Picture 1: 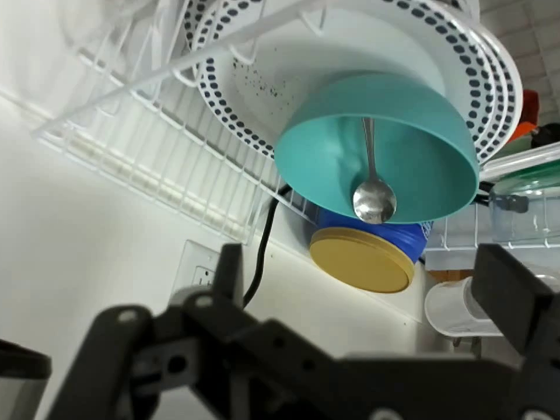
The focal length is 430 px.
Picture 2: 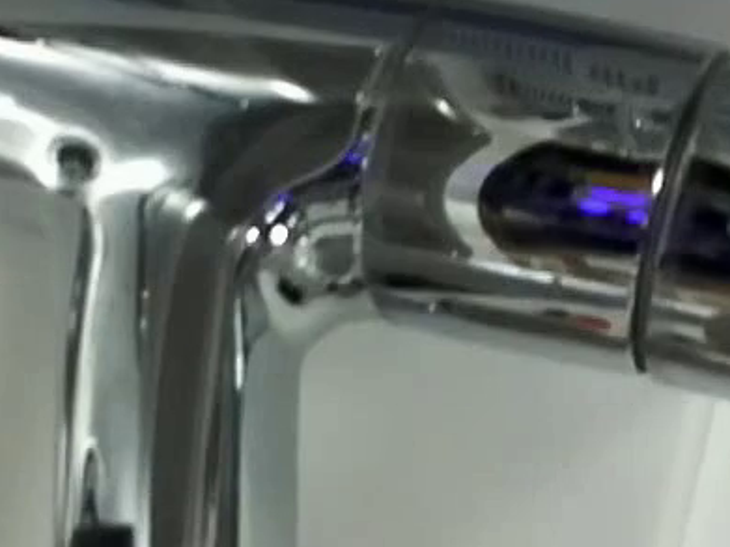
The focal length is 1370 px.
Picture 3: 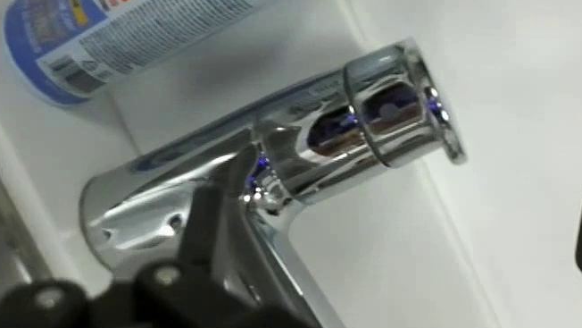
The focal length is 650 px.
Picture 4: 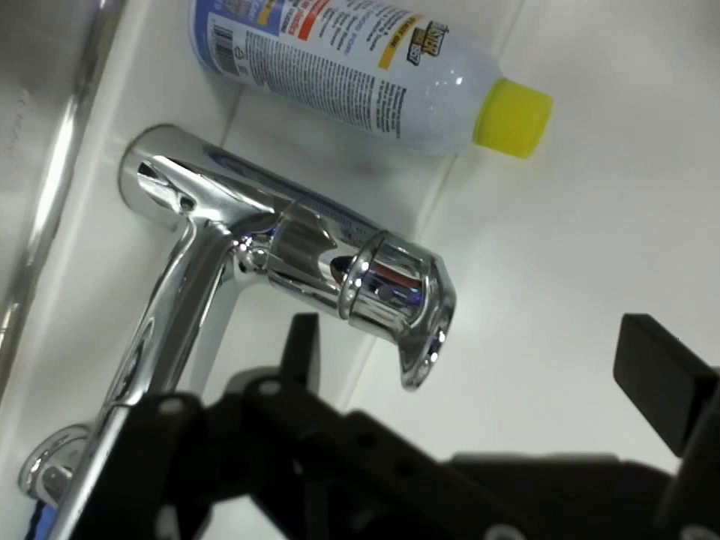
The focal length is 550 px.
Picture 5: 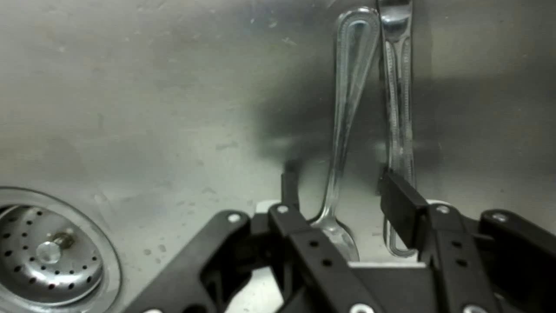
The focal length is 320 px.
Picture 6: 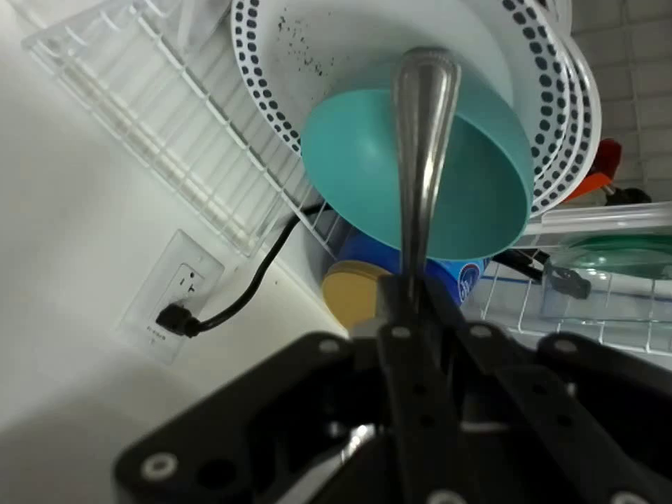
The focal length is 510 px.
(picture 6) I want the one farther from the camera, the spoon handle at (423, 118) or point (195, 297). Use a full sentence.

When the spoon handle at (423, 118) and point (195, 297) are compared by camera distance, the farther is point (195, 297).

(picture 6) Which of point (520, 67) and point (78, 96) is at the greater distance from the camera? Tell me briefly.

For point (520, 67) versus point (78, 96), the deeper object is point (78, 96).

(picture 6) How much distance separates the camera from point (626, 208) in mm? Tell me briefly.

Point (626, 208) lies at roughly 432 mm from the camera.

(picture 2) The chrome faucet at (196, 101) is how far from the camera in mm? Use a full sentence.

Relative to the camera, the chrome faucet at (196, 101) sits at a depth of 235 mm.

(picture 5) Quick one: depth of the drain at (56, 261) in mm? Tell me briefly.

The drain at (56, 261) sits 223 mm from the camera.

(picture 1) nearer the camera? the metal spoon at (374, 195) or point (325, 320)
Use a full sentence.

The nearer to the camera, of the metal spoon at (374, 195) and point (325, 320), is the metal spoon at (374, 195).

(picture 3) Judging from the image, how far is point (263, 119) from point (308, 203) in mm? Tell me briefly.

The straight-line distance between point (263, 119) and point (308, 203) is 44 mm.

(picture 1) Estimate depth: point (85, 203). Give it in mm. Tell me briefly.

In camera coordinates, point (85, 203) has a depth of 431 mm.

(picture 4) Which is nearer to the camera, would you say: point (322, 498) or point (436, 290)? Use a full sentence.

Point (322, 498) and point (436, 290) differ in depth, and the closer of them is point (322, 498).

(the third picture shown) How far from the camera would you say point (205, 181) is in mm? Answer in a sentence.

The distance from the camera to point (205, 181) comes out to 310 mm.

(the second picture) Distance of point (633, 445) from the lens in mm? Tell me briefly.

The camera sees point (633, 445) at a depth of 298 mm.

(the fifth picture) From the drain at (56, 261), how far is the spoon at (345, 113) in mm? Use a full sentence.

Taking depth into account, the drain at (56, 261) and the spoon at (345, 113) are 221 mm apart.

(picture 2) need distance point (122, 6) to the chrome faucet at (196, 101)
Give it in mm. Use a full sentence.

The straight-line distance between point (122, 6) and the chrome faucet at (196, 101) is 28 mm.

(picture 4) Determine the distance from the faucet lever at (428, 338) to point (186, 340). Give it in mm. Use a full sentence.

The Euclidean distance from the faucet lever at (428, 338) to point (186, 340) measures 113 mm.

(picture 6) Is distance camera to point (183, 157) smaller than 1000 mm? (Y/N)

Y

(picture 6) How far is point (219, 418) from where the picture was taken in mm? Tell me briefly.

The distance from the camera to point (219, 418) is 95 mm.

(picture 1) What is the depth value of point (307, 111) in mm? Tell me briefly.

In camera coordinates, point (307, 111) has a depth of 332 mm.

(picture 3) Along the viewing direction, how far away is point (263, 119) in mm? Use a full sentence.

Seen from the camera, point (263, 119) lies at a depth of 306 mm.

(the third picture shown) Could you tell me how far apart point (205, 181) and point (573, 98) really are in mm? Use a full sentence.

Point (573, 98) lies at a distance from point (205, 181) of about 195 mm.

